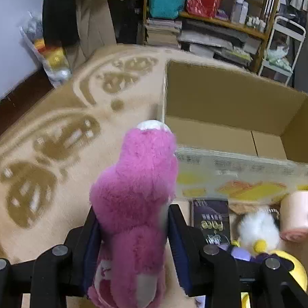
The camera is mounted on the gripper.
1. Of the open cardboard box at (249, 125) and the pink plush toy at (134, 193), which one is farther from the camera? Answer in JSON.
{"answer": "open cardboard box"}
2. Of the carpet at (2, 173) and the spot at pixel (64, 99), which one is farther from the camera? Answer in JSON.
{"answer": "spot at pixel (64, 99)"}
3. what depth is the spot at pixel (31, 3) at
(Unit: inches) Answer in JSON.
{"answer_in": 30.7}
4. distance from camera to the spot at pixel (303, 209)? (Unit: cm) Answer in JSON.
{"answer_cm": 20.6}
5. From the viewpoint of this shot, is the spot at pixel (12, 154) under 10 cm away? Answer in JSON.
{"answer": false}
